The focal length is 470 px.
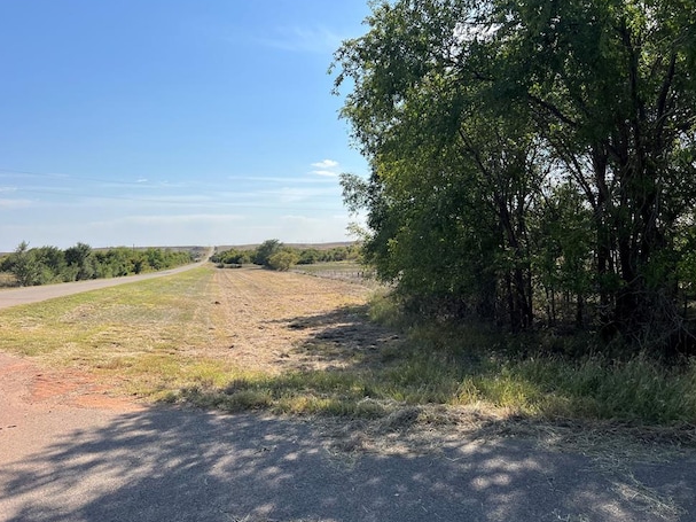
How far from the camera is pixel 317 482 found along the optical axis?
3764 mm

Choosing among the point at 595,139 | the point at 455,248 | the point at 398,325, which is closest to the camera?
the point at 595,139

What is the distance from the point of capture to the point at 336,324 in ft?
64.7

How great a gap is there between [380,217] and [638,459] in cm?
1715

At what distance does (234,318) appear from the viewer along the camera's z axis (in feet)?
75.1

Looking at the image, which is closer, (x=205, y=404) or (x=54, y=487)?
(x=54, y=487)

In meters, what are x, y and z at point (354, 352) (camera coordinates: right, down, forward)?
(0.19, 2.56, 13.05)

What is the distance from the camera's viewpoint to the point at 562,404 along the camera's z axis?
5.28 m

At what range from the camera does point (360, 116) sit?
38.6 feet

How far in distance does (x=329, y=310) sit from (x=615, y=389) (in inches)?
806

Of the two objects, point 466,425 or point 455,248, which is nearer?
point 466,425

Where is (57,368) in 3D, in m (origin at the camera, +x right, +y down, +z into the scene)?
(-5.55, 2.07, 8.91)

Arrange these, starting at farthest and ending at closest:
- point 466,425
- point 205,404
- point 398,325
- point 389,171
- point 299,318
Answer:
point 299,318
point 398,325
point 389,171
point 205,404
point 466,425

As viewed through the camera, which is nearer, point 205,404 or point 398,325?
point 205,404

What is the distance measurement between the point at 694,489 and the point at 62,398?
24.4ft

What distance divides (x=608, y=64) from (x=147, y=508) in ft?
29.6

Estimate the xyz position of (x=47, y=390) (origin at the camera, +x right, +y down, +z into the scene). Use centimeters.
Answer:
(-465, 201, 720)

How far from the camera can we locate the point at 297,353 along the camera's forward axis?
12.9m

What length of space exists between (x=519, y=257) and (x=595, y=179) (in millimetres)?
2271

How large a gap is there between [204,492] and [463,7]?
9.50 meters

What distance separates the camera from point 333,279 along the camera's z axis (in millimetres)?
59655

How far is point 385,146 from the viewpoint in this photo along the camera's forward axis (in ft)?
35.9

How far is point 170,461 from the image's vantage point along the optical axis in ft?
14.0
